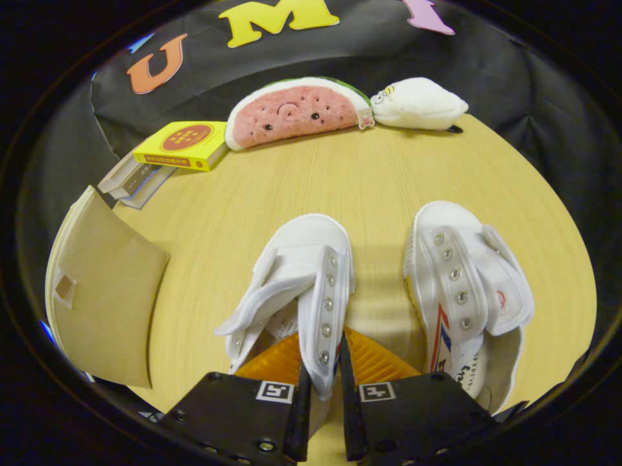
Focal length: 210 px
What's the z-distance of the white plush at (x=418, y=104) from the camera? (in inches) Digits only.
10.2

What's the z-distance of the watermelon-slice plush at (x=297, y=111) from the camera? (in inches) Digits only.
12.3

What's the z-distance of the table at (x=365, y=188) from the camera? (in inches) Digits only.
9.9

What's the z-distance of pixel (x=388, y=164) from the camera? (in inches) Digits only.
11.0

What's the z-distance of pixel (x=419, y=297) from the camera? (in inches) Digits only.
5.3

